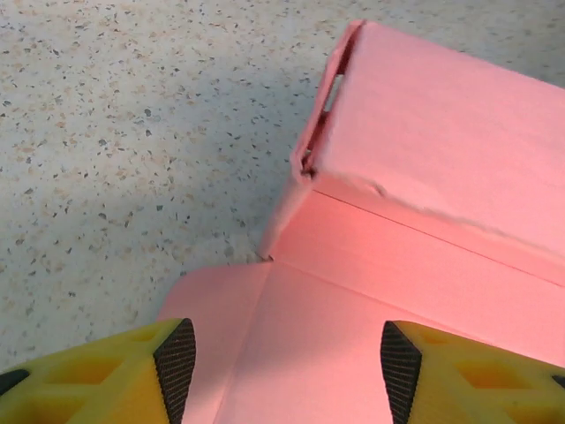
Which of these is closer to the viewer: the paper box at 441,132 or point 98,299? the paper box at 441,132
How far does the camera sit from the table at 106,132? 17.0 centimetres
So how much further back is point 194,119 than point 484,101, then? 10.2 centimetres
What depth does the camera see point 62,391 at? 5.7 centimetres
